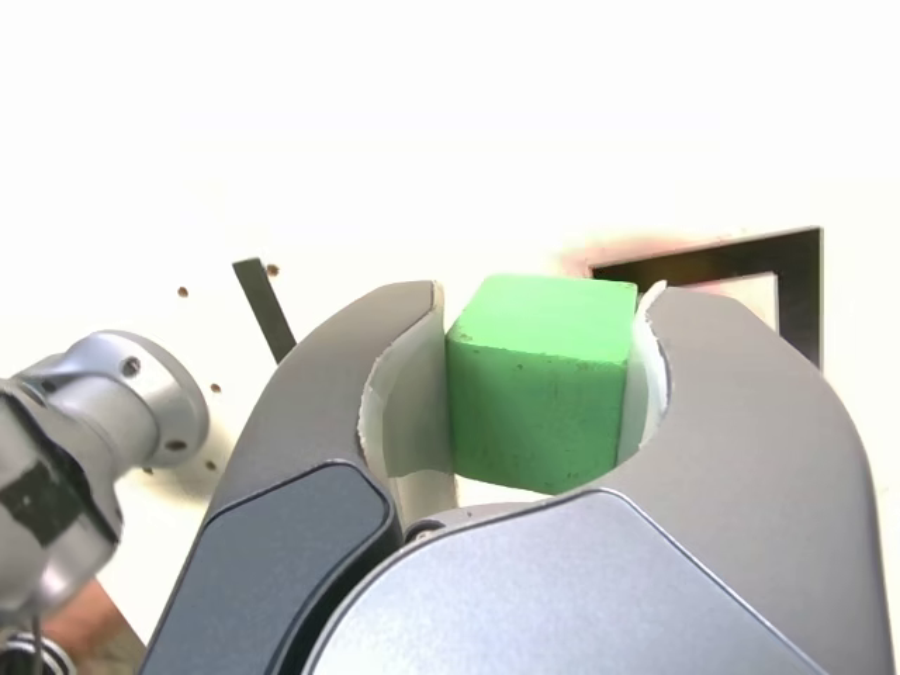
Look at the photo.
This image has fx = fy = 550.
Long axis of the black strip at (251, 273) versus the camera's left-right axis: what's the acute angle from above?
74 deg
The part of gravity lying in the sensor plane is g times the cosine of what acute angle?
61 deg
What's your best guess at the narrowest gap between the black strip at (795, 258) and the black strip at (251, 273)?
17.2 cm
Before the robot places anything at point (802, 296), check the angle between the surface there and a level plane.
0 deg
